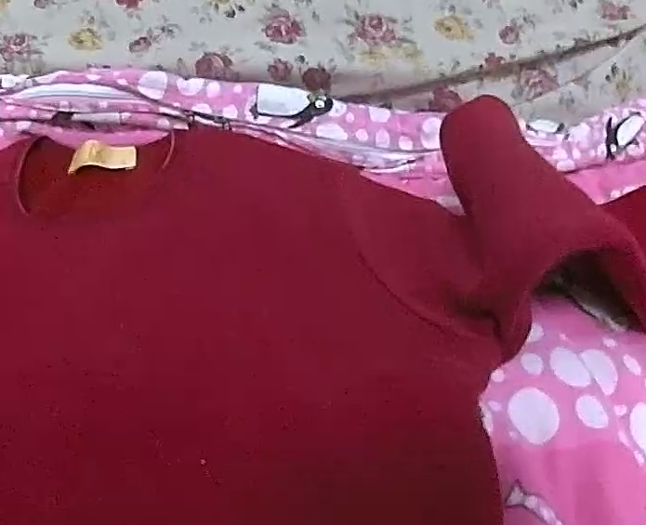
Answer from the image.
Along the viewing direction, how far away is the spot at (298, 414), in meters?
It's 0.173 m away.
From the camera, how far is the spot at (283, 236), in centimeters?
Estimated at 27.0 cm.
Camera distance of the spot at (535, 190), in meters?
The camera is 0.203 m from the spot at (535, 190).
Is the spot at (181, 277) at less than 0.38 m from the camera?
Yes.
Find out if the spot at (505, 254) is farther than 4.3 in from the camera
Yes.
